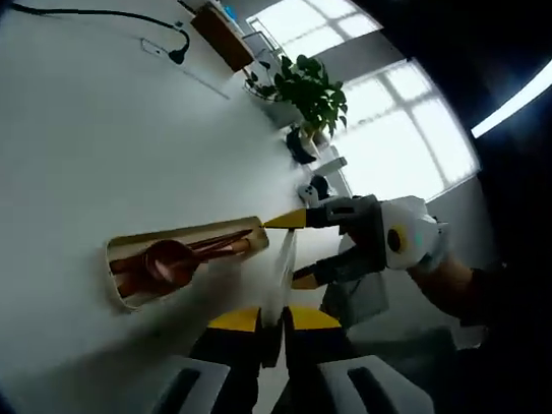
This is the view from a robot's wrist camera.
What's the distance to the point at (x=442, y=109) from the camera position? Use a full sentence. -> Measured from the camera, the point at (x=442, y=109) is 1906 mm away.
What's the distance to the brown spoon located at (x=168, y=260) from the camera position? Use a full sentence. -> Measured from the camera, the brown spoon located at (x=168, y=260) is 147 mm away.
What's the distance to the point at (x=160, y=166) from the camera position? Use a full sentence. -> Measured from the camera, the point at (x=160, y=166) is 216 mm away.
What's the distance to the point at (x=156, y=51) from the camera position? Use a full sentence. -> Measured from the camera, the point at (x=156, y=51) is 276 mm away.
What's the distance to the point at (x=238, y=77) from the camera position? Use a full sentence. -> Measured from the camera, the point at (x=238, y=77) is 729 mm away.
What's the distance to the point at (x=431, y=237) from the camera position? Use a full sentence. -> Measured from the camera, the point at (x=431, y=237) is 170 mm away.
